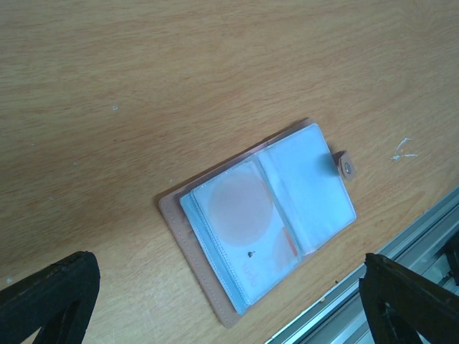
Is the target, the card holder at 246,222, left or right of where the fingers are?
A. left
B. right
B
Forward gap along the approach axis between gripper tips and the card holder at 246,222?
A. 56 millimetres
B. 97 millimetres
B
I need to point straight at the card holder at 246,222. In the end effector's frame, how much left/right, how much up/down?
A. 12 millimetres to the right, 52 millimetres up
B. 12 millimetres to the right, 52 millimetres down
B
